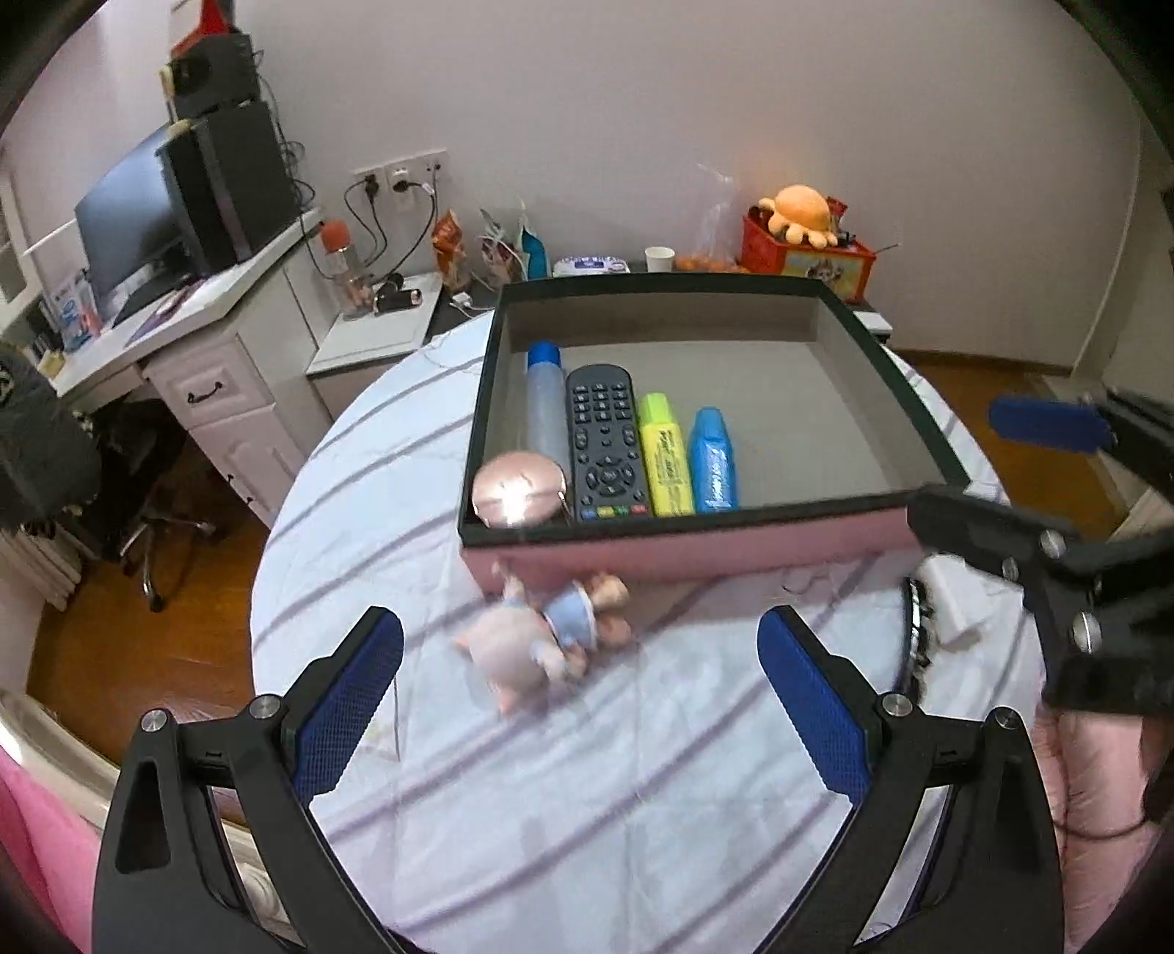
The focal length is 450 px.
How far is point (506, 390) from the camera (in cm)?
31.6
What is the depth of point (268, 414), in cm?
76.6
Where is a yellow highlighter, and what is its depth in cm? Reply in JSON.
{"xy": [662, 442], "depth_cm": 26.5}
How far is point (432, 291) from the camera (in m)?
1.023
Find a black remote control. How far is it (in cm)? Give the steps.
Location: (609, 485)
Endpoints: (571, 444), (638, 438)
Size in the image = sqrt((638 - 571)**2 + (444 - 438)**2) = 67 px
True size ~ 4.0 cm
Distance from the camera = focal length * true size / size in the image = 450 * 4.0 / 67 = 26.9 cm
